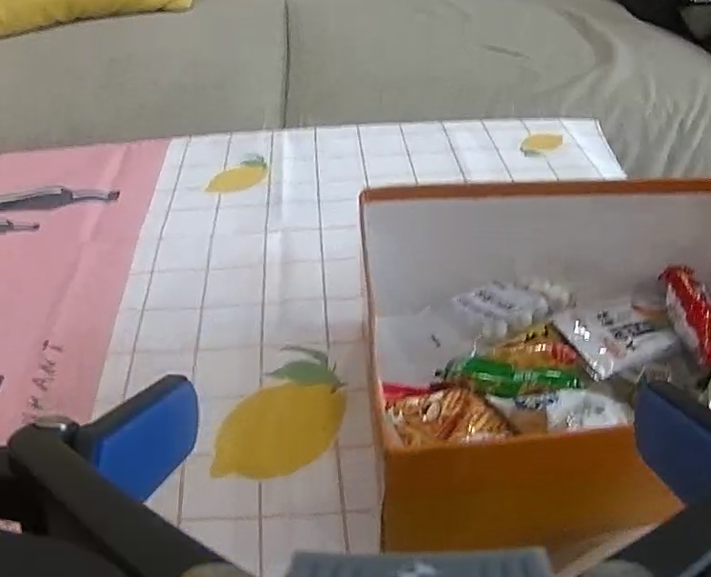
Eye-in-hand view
What's the camera depth reading for the spot at pixel (111, 293) in inches? Roughly is fine.
=> 21
I'm trying to tell which is farther from the camera, the spot at pixel (435, 231) or the spot at pixel (135, 174).
=> spot at pixel (135, 174)
Need depth of the spot at pixel (585, 200) from the camera. [inches] Roughly is fine.
=> 17
Under 80 in from the camera, the spot at pixel (662, 104)? True or false?
=> true
I'd like the distance from the camera to the spot at pixel (402, 191). [inches] Roughly is fine.
=> 17
